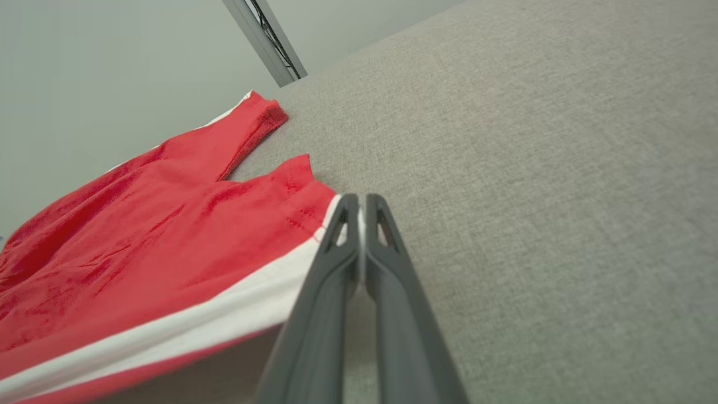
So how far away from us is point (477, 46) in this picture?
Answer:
approximately 255 millimeters
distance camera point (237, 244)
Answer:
approximately 189 millimeters
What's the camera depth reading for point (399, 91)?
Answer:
approximately 252 millimeters
